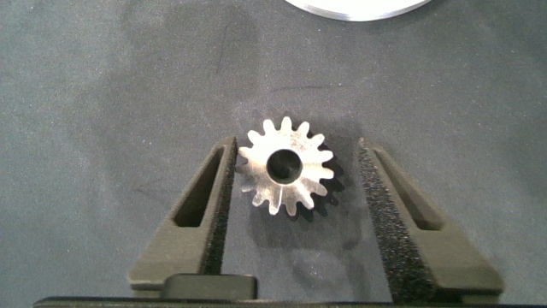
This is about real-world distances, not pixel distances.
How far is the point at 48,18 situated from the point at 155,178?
99 mm

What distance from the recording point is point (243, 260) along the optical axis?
0.145m

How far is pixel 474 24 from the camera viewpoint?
0.442 ft

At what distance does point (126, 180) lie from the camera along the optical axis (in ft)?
0.472

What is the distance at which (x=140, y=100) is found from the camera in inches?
5.57

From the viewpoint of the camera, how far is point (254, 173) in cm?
11.8

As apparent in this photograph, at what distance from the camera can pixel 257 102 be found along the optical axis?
13.9 centimetres

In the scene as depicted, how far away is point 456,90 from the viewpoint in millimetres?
136

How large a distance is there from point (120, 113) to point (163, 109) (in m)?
0.023

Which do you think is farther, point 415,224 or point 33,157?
point 33,157

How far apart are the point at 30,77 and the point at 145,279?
143 millimetres

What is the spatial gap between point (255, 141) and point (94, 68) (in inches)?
3.78

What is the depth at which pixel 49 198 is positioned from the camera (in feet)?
0.479

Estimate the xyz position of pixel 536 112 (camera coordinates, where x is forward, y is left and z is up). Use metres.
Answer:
(0.136, -0.130, 0.020)

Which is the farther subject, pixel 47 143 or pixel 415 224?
pixel 47 143

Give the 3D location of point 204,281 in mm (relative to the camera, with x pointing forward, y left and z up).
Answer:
(61, 15, -28)

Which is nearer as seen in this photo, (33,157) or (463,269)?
(463,269)

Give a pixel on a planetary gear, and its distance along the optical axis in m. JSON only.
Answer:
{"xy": [286, 167], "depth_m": 0.129}
